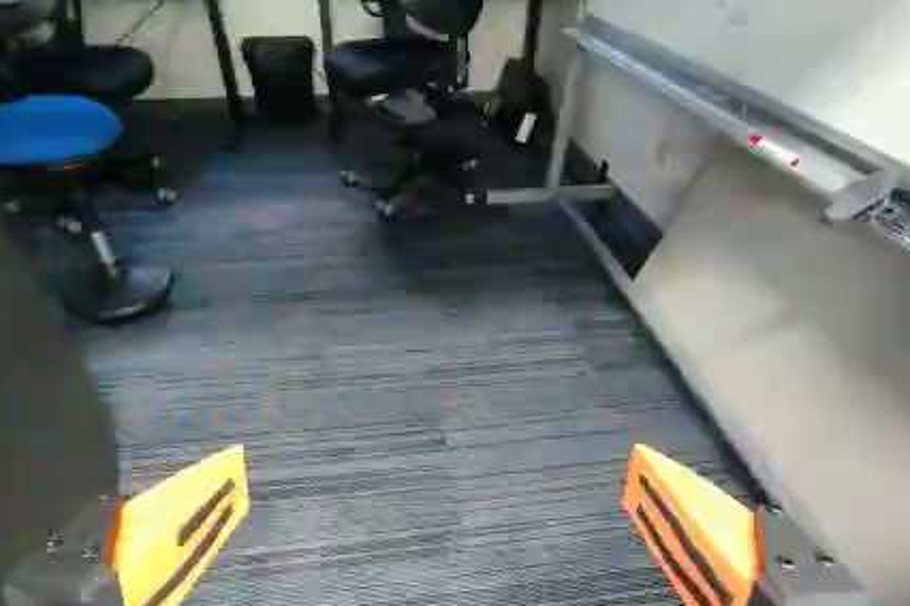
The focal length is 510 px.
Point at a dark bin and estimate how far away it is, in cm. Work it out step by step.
Location: (280, 62)
Edges: (253, 80), (310, 80)
Apparent size = 310 - 253 = 57 px
True size ~ 30.0 cm
Depth = focal length * true size / apparent size = 510 * 30.0 / 57 = 268.4 cm
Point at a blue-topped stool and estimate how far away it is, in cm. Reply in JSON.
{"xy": [43, 144], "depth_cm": 122.2}
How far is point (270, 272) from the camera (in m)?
1.769
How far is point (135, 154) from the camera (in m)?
2.349
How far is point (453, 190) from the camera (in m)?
2.267
